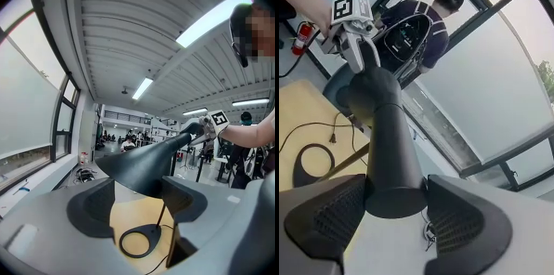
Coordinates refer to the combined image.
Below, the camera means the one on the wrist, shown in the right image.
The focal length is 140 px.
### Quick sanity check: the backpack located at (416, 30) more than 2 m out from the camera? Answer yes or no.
No.

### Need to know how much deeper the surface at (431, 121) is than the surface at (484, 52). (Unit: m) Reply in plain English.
The surface at (431, 121) is more remote from the camera than the surface at (484, 52) by 0.62 m.

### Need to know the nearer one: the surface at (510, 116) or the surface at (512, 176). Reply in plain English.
In this photo, of the surface at (510, 116) and the surface at (512, 176), the one closer to the camera is the surface at (510, 116).

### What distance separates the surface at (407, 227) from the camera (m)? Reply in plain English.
The surface at (407, 227) sits 1.58 m from the camera.

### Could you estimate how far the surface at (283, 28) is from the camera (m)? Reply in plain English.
The depth at the surface at (283, 28) is 1.06 m.

